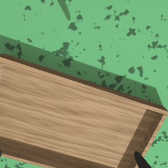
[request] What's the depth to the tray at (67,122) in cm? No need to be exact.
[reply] It's 17 cm away.
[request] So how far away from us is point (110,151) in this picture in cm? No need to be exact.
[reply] 18 cm, roughly.
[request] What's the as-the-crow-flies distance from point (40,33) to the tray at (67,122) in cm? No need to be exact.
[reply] ~9 cm
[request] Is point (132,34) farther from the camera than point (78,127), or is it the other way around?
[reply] Point (78,127), I'd say.
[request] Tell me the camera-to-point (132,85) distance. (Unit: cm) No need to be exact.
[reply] I'd estimate 16 cm.
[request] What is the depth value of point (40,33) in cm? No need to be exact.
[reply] I'd say 14 cm.
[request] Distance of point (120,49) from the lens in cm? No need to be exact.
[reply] Roughly 15 cm.
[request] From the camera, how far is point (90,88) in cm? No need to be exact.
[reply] I'd estimate 15 cm.
